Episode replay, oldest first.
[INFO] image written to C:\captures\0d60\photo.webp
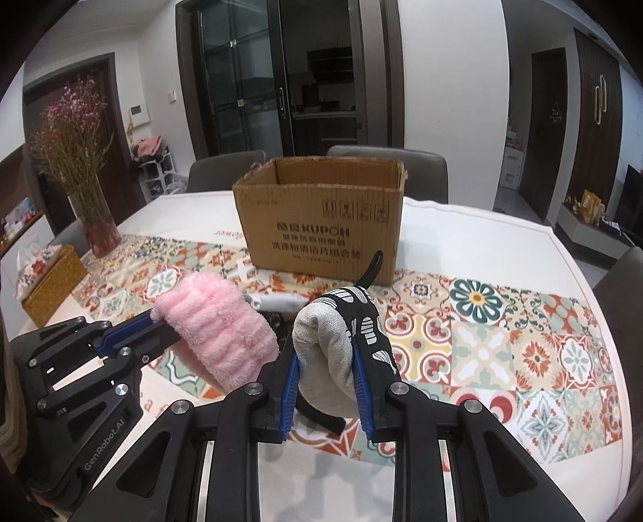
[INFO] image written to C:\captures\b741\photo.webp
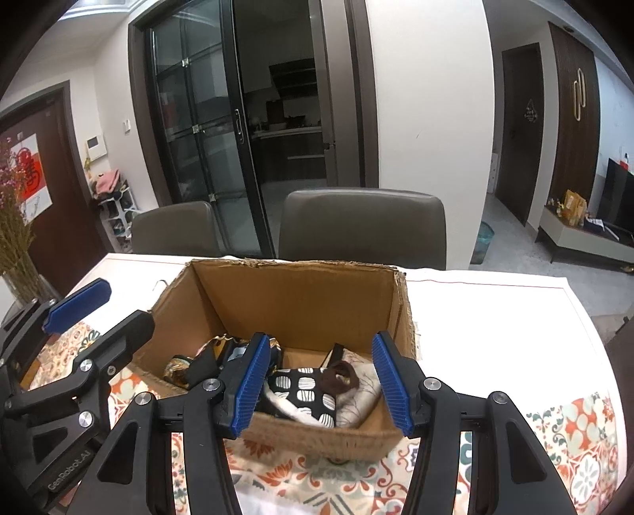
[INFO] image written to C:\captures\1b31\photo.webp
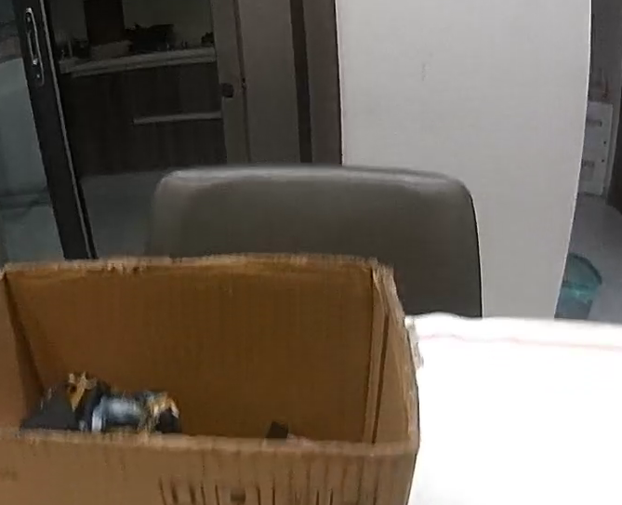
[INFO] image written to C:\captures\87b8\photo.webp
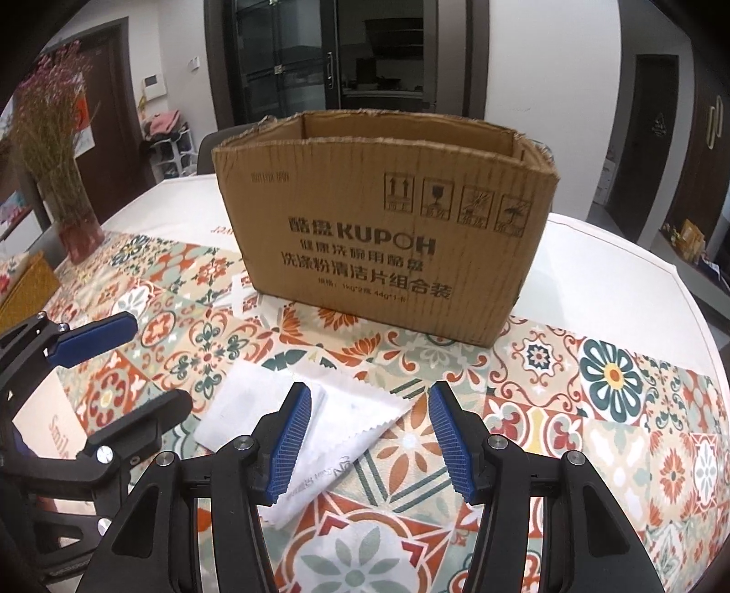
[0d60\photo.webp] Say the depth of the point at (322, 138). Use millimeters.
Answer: 3043 mm.
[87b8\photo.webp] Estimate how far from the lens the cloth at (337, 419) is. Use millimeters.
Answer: It's roughly 180 mm from the lens.
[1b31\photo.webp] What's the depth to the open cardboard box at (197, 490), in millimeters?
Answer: It's about 191 mm away.
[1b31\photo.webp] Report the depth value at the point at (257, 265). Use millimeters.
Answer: Looks like 313 mm.
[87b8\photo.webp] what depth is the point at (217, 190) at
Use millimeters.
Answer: The depth is 501 mm.
